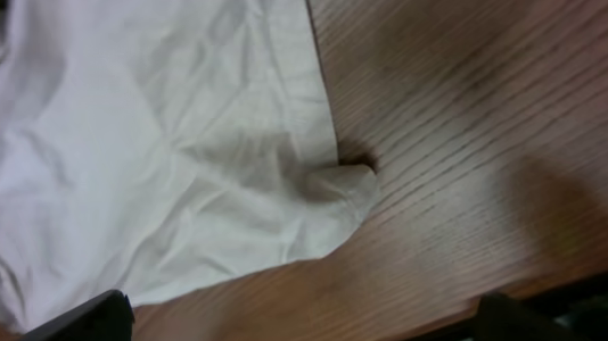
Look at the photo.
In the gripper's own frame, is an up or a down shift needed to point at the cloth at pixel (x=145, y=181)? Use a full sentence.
In the gripper's frame, pointing straight at the cloth at pixel (x=145, y=181) requires the gripper to move down.
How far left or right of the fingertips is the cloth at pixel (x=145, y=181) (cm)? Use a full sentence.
In the left-right direction, the cloth at pixel (x=145, y=181) is displaced from the claw by 14 centimetres left.
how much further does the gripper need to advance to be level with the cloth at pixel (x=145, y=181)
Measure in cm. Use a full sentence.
Along where the gripper points, the separation between its tips and the cloth at pixel (x=145, y=181) is 22 centimetres.
